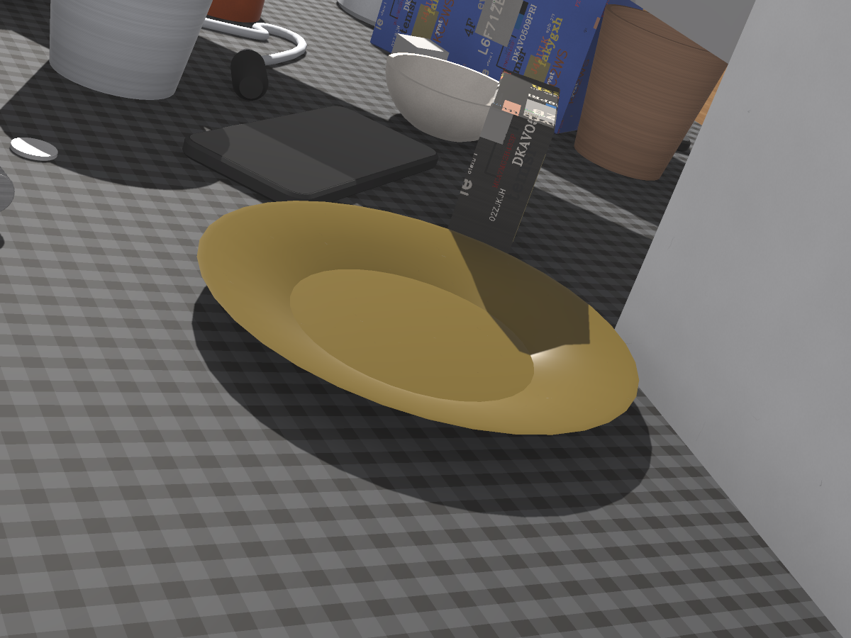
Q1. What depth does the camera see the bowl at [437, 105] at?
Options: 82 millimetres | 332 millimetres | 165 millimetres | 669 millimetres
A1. 669 millimetres

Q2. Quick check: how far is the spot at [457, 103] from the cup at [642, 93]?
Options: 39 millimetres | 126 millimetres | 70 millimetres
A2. 126 millimetres

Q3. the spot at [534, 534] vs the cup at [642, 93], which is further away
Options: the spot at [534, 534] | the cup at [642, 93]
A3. the cup at [642, 93]

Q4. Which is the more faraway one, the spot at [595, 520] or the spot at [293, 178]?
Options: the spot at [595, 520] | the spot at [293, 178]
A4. the spot at [293, 178]

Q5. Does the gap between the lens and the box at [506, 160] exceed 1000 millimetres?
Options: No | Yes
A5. No

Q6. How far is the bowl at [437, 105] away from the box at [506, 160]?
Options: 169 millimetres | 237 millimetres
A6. 169 millimetres

